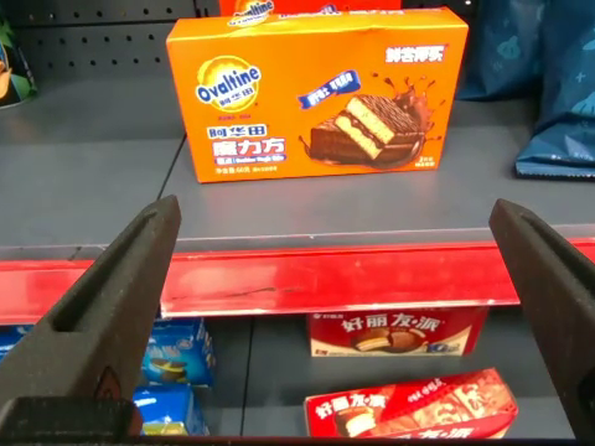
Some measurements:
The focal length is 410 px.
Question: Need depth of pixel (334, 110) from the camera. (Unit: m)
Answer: The camera is 0.265 meters from pixel (334, 110).

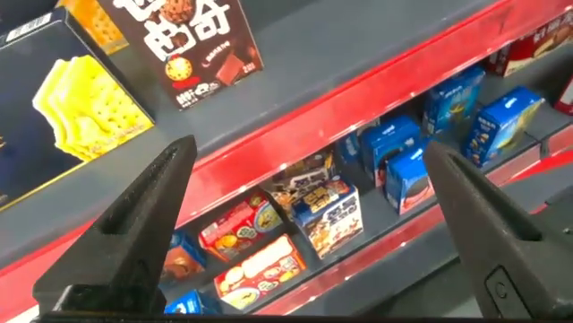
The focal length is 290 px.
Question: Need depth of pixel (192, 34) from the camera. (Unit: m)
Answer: The camera is 0.227 meters from pixel (192, 34).

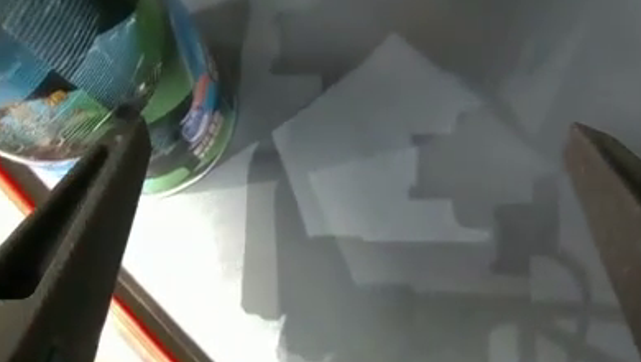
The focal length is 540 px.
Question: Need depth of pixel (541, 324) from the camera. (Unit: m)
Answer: The camera is 0.196 meters from pixel (541, 324).

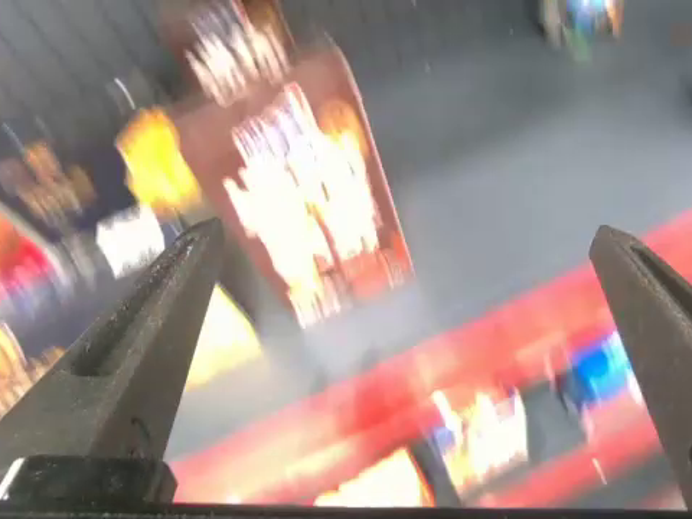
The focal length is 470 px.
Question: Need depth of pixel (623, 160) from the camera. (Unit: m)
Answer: The camera is 0.322 meters from pixel (623, 160).

